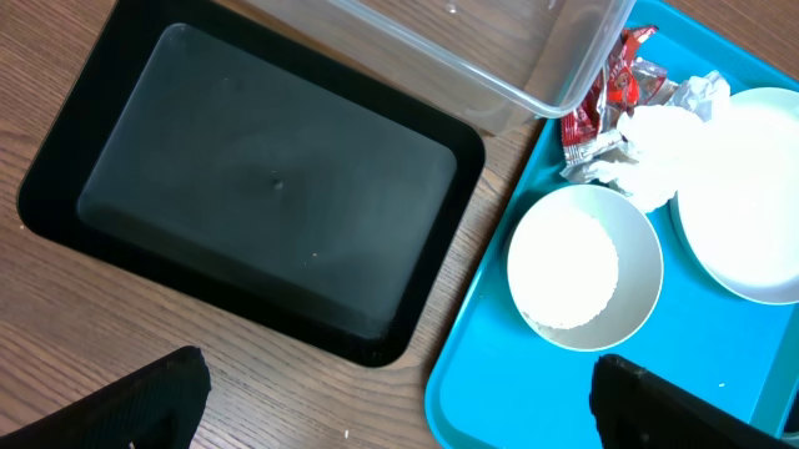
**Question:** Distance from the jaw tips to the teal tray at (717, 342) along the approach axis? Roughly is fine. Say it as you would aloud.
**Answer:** Twenty centimetres.

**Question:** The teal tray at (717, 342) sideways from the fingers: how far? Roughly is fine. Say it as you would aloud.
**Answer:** Right by twenty-eight centimetres.

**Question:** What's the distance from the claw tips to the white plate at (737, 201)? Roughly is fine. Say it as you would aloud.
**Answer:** Forty-one centimetres.

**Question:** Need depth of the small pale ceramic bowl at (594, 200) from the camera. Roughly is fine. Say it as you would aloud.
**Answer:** Thirty-one centimetres.

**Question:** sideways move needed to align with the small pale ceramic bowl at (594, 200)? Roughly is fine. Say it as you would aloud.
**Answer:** Right by fifteen centimetres.

